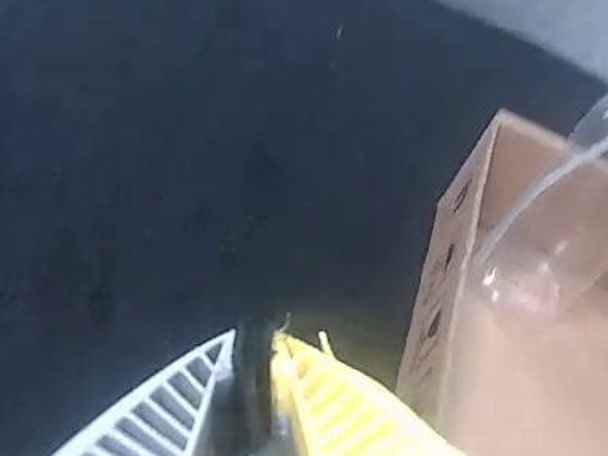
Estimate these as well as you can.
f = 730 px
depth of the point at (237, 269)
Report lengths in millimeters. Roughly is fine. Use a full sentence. The camera sees the point at (237, 269) at a depth of 268 millimeters.
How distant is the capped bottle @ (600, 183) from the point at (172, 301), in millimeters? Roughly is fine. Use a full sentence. The Euclidean distance from the point at (172, 301) to the capped bottle @ (600, 183) measures 159 millimeters.
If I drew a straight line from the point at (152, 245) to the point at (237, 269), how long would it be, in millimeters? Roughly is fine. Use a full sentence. The point at (152, 245) and the point at (237, 269) sit about 32 millimeters from each other.
